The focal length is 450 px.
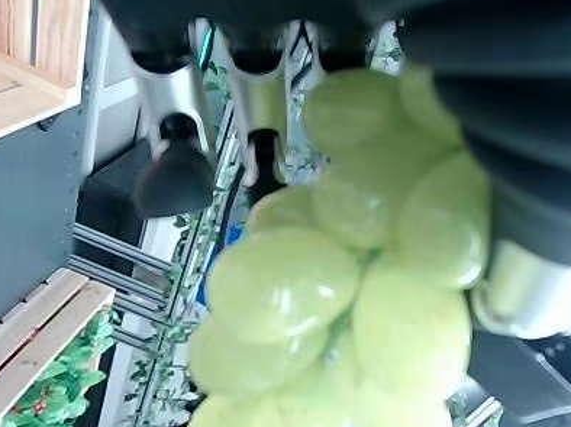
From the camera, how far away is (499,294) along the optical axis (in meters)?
0.116

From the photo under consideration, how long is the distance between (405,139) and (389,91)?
2.0 cm

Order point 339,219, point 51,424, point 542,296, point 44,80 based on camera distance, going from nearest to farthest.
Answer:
point 542,296 < point 339,219 < point 44,80 < point 51,424

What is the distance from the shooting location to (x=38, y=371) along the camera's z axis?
0.760m

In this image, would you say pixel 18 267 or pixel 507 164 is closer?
pixel 507 164

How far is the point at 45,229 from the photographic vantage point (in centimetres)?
97.8

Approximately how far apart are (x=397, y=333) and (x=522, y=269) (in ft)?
0.126

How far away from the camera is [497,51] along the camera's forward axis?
0.081m

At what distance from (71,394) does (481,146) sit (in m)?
0.973

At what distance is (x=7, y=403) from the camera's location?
0.676 m

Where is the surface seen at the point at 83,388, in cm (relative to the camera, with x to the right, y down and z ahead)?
(-40.3, 35.1, 89.8)

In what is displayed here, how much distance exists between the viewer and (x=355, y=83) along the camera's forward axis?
16.3 cm

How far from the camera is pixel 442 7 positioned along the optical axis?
3.39 inches

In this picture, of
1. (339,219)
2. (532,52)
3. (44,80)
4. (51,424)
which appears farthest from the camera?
(51,424)

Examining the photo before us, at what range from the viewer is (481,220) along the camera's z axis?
11.5 centimetres

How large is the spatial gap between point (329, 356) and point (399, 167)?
68 millimetres

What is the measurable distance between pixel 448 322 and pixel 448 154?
50mm

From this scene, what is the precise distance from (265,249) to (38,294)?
100.8 cm

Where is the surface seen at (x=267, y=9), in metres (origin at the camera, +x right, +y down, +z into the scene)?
(-0.004, -0.049, 0.120)

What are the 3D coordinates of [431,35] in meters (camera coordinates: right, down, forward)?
(0.027, -0.033, 0.090)

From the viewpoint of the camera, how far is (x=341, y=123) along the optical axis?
0.518 feet

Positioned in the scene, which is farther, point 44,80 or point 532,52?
point 44,80

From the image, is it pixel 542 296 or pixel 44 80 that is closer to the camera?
pixel 542 296
